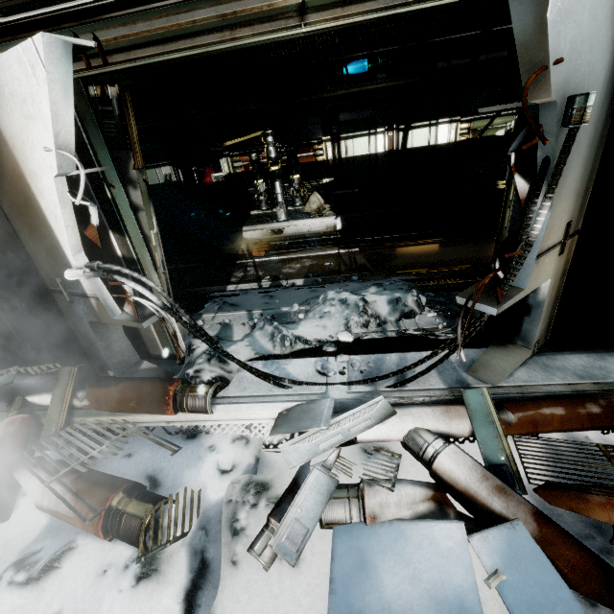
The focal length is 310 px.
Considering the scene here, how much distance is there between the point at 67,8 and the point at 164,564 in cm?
529

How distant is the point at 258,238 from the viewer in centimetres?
918

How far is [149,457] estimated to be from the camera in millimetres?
2703

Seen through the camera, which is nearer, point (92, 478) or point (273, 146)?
point (92, 478)

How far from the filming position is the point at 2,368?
3.77 metres

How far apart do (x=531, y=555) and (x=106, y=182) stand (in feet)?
12.1

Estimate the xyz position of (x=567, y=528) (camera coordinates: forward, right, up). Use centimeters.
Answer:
(192, 163, -138)

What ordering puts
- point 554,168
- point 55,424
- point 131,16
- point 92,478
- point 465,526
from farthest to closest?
point 55,424
point 131,16
point 92,478
point 465,526
point 554,168

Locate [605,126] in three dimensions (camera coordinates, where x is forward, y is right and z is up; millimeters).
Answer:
(2104, 2048, 1239)

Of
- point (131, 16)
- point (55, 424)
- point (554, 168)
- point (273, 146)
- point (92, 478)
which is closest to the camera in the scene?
point (554, 168)

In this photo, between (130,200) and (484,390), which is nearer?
(484,390)

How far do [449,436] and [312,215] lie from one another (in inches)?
319

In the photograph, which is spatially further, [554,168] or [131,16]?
[131,16]

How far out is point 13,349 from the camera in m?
3.59

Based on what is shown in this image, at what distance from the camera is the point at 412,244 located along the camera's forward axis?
7.25 meters

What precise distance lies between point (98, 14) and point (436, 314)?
5.23 meters

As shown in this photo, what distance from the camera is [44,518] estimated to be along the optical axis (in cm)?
233

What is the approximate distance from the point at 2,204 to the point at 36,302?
1.37 metres

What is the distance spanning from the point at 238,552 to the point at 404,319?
108 inches

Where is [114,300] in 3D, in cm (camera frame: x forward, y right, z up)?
(299, -187, 6)

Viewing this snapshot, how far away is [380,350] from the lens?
324cm

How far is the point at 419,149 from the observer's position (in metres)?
9.59

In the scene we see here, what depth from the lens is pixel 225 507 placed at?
7.61 feet
